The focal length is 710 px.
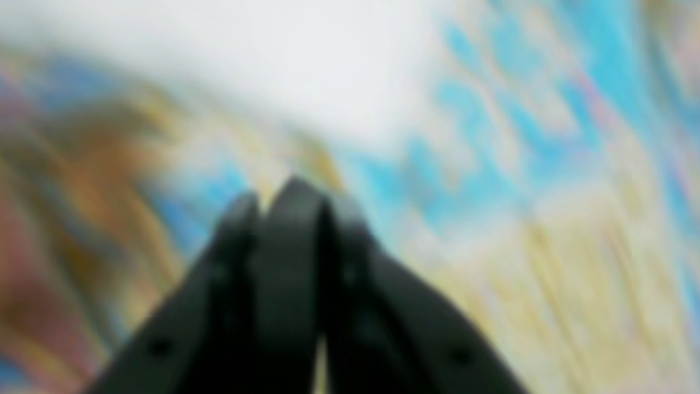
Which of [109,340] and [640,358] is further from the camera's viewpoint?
[640,358]

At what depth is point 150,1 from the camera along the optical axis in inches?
7.46

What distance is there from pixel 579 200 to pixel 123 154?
0.142 m

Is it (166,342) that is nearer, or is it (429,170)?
(166,342)

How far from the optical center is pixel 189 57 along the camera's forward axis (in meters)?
0.194

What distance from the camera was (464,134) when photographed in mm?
218

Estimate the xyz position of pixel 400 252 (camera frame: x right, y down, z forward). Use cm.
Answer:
(1.5, 1.8, 22.0)

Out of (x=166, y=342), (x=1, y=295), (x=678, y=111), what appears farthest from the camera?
(x=678, y=111)

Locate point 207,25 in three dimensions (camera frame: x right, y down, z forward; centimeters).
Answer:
(-3.9, -4.5, 19.4)

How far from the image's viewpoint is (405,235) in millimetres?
219

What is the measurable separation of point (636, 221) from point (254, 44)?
5.38 inches

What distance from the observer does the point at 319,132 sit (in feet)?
0.677

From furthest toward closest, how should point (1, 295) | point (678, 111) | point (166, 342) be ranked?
1. point (678, 111)
2. point (1, 295)
3. point (166, 342)

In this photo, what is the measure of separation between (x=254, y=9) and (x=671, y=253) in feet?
0.521

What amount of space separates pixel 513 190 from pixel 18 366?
158mm

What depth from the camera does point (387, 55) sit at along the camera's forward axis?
20.8cm

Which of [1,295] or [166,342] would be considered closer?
[166,342]

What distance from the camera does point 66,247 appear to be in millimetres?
193

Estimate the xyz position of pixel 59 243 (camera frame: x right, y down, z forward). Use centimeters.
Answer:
(-8.1, 1.3, 19.3)

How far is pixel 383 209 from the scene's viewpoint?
8.50 inches

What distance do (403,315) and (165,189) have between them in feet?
0.412

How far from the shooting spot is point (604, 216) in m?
0.236
